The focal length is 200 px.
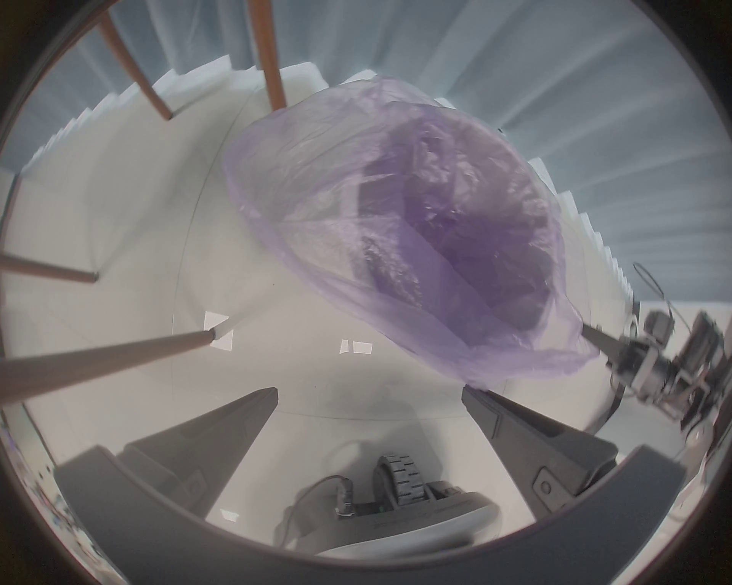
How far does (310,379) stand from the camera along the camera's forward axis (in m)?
0.33

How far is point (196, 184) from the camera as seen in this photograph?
10.75 inches

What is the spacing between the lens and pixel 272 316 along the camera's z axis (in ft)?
1.04

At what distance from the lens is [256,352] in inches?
12.14

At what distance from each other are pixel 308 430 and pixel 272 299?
26.3cm

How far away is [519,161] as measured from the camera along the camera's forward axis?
130mm

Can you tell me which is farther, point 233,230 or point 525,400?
point 525,400

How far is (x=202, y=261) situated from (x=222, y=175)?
16.7 cm

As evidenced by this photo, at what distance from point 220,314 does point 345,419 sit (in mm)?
303

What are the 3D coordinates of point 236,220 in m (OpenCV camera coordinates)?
(-0.229, -0.129, 0.298)

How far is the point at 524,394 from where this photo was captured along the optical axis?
1.446 feet

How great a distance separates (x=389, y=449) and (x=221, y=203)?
59.9 cm

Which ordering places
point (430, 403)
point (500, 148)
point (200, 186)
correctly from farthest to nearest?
point (430, 403) → point (200, 186) → point (500, 148)

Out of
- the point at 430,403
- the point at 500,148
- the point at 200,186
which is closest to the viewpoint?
the point at 500,148

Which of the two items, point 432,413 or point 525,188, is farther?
point 432,413

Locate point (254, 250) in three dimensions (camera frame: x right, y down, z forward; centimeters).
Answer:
(-19.3, -7.3, 30.7)

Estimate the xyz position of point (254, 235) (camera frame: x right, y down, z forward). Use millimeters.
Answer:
(-194, -99, 306)

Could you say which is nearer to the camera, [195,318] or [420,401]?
[195,318]

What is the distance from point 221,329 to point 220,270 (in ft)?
0.34

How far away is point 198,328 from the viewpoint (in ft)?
0.93

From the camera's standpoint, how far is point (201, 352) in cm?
28.5

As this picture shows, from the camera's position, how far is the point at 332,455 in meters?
0.34

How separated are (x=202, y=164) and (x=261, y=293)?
0.30 metres
